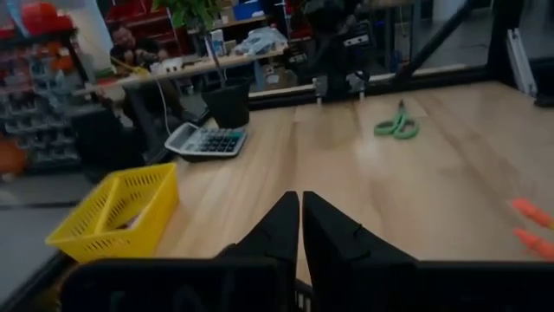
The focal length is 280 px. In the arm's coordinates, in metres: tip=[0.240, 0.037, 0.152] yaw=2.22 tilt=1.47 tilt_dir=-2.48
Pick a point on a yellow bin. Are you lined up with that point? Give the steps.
Yellow bin: pixel (132, 203)
Going straight down, the gripper lands: below the image
Error right in the image: about -0.272 m
Error up in the image: about 0.282 m
Image right, in the arm's axes = (cos(yaw), sin(yaw)) = (cos(2.22), sin(2.22)) = (-0.605, 0.797)
Image up, in the arm's axes = (-sin(yaw), cos(yaw)) = (-0.797, -0.605)
Move = error right * image right + error up * image up = -0.272 * (-0.605, 0.797) + 0.282 * (-0.797, -0.605) = (-0.060, -0.387) m
Target = tip + move = (0.240, 0.037) + (-0.060, -0.387) = (0.180, -0.350) m
Distance to move = sqrt((-0.060)^2 + (-0.387)^2) = 0.392 m
Lined up (within 0.02 m)? 0.392 >= 0.02, so no
